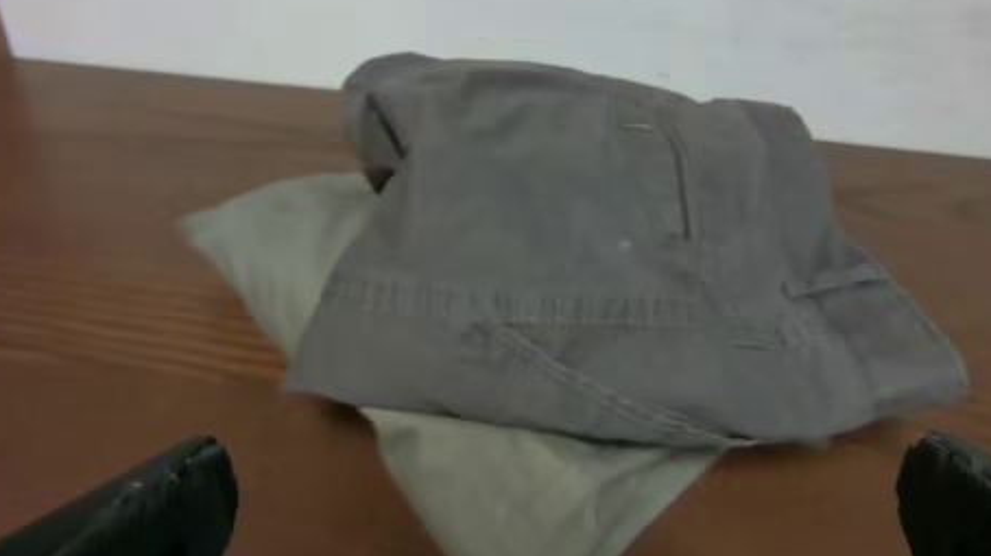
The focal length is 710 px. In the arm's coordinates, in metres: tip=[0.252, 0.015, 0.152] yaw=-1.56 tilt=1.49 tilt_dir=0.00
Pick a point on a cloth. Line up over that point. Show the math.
Cloth: at (601, 284)
Going straight down, the gripper lands: below the picture
Error right in the picture ≈ 0.019 m
Error up in the picture ≈ 0.145 m
Picture right, in the arm's axes = (cos(yaw), sin(yaw)) = (cos(-1.56), sin(-1.56)) = (0.011, -1.000)
Picture up, in the arm's axes = (-sin(yaw), cos(yaw)) = (1.000, 0.011)
Move = error right × picture right + error up × picture up = 0.019 × (0.011, -1.000) + 0.145 × (1.000, 0.011) = (0.145, -0.017) m
Target = tip + move = (0.252, 0.015) + (0.145, -0.017) = (0.397, -0.002) m
Length of the move = √(0.145² + (-0.017)²) = 0.146 m
Lined up already (within 0.02 m)? 0.146 ≥ 0.02, so no
